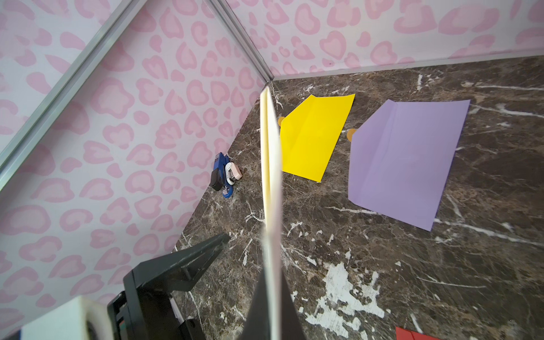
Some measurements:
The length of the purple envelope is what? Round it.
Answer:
0.22m
